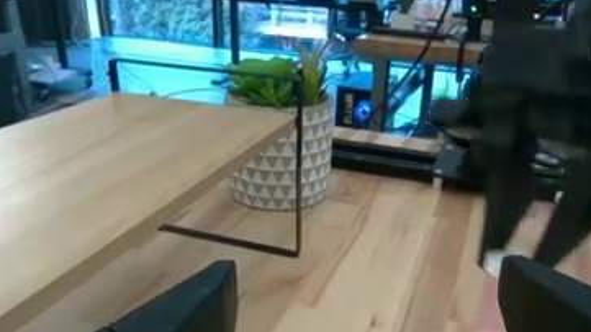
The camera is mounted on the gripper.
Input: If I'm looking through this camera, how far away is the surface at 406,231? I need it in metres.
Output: 0.594 metres.
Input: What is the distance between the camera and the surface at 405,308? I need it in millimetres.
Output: 459 millimetres.
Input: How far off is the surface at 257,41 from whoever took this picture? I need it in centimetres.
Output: 420.5 centimetres.
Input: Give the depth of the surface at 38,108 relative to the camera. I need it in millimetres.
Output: 3592 millimetres.
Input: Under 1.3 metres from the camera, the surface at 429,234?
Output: Yep.
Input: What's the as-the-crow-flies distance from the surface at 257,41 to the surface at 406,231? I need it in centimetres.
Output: 378.1 centimetres.
